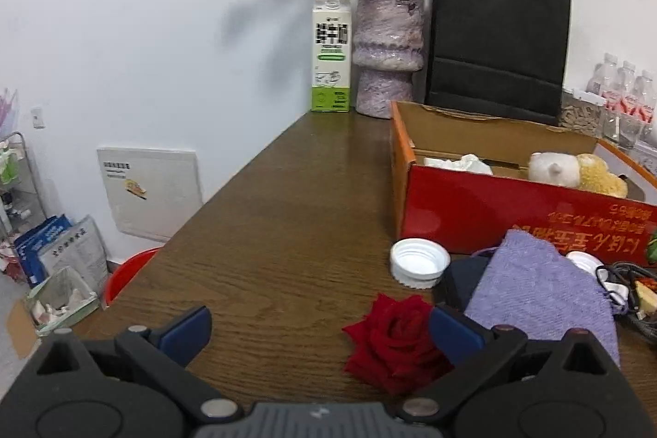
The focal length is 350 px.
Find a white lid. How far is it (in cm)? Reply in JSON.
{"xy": [420, 263], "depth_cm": 22.6}
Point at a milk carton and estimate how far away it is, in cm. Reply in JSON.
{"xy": [332, 52], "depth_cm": 58.7}
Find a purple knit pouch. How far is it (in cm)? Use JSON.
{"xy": [542, 293], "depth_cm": 17.2}
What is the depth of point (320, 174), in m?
0.39
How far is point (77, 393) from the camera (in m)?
0.05
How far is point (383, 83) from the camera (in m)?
0.58
